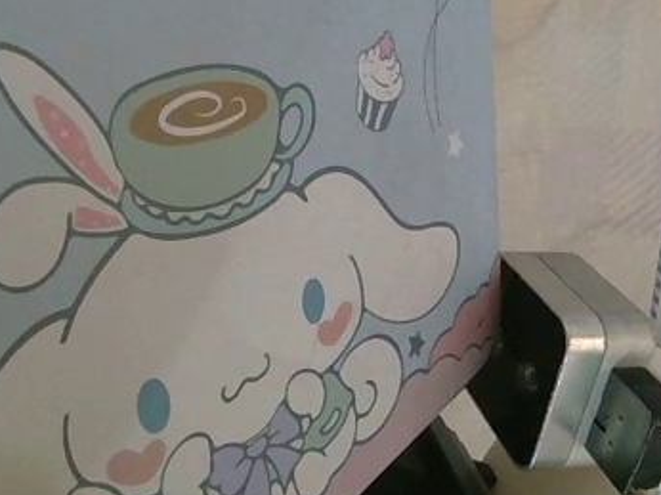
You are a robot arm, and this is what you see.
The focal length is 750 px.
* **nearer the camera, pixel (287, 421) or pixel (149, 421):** pixel (149, 421)
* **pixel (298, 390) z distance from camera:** 123 millimetres
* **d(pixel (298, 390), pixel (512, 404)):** 65 millimetres
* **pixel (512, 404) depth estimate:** 167 millimetres
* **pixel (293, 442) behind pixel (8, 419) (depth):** 38 millimetres
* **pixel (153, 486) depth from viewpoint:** 101 millimetres
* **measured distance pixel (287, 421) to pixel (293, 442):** 4 millimetres
